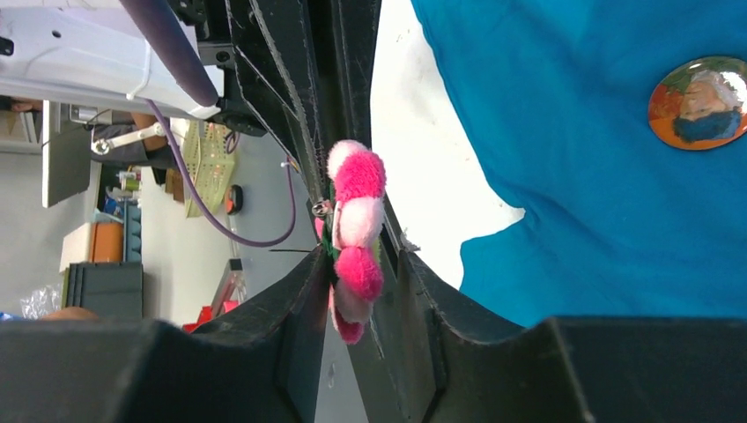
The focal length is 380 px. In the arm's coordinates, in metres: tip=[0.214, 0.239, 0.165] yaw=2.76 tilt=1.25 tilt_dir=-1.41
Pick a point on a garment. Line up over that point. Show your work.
Garment: at (626, 244)
Going straight down, the gripper lands at: (570, 251)
Gap right in the picture ≈ 0.029 m
Gap up in the picture ≈ 0.005 m
Picture right, in the arm's axes = (cos(yaw), sin(yaw)) = (cos(2.76), sin(2.76)) = (-0.928, 0.372)
Picture up, in the arm's axes = (-sin(yaw), cos(yaw)) = (-0.372, -0.928)
Move = gap right * picture right + gap up * picture up = 0.029 * (-0.928, 0.372) + 0.005 * (-0.372, -0.928) = (-0.029, 0.006) m
Target = tip + move = (0.214, 0.239) + (-0.029, 0.006) = (0.185, 0.245) m
Length of the move = sqrt((-0.029)^2 + 0.006^2) = 0.030 m
Lined up to begin with (within 0.02 m)? 0.030 >= 0.02, so no
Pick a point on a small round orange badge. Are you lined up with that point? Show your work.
Small round orange badge: at (698, 97)
Going straight down, the gripper lands at: (570, 251)
Gap right in the picture ≈ 0.066 m
Gap up in the picture ≈ 0.075 m
Picture right, in the arm's axes = (cos(yaw), sin(yaw)) = (cos(2.76), sin(2.76)) = (-0.928, 0.372)
Picture up, in the arm's axes = (-sin(yaw), cos(yaw)) = (-0.372, -0.928)
Move = gap right * picture right + gap up * picture up = 0.066 * (-0.928, 0.372) + 0.075 * (-0.372, -0.928) = (-0.089, -0.045) m
Target = tip + move = (0.214, 0.239) + (-0.089, -0.045) = (0.125, 0.194) m
Length of the move = sqrt((-0.089)^2 + (-0.045)^2) = 0.100 m
Lined up (within 0.02 m)? 0.100 >= 0.02, so no
